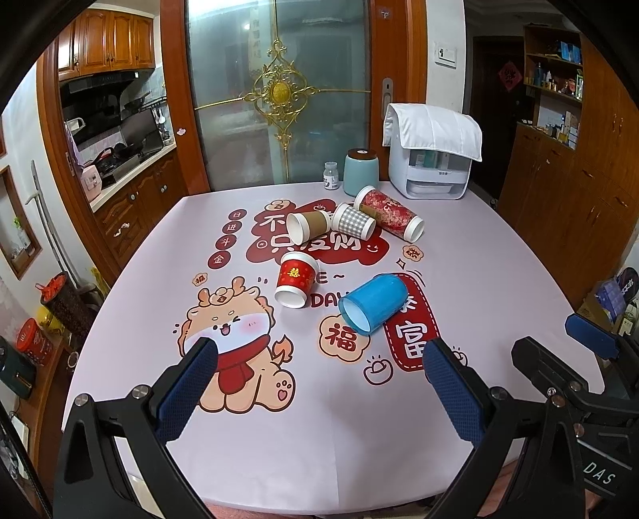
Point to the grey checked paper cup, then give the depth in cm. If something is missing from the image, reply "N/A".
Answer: (354, 220), 54 cm
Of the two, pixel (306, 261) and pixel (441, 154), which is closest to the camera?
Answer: Pixel (306, 261)
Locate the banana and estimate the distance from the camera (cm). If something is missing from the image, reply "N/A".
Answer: N/A
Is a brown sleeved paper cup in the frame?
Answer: Yep
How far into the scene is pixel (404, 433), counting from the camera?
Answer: 26 cm
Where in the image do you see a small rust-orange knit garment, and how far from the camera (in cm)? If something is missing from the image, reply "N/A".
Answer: N/A
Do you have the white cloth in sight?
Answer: Yep
